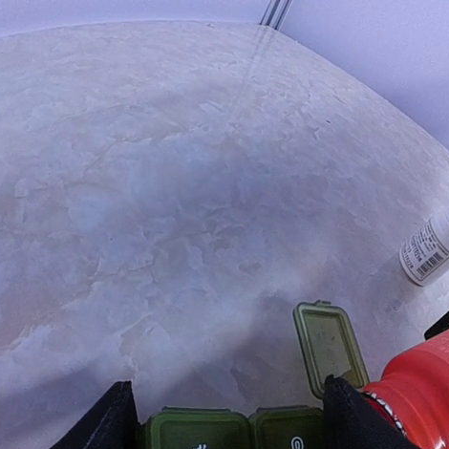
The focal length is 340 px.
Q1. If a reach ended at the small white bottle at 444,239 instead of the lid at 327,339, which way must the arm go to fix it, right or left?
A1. Left.

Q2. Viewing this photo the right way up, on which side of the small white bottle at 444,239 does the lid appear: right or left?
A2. Left.

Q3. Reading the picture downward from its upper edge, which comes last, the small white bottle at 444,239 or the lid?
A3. The lid.

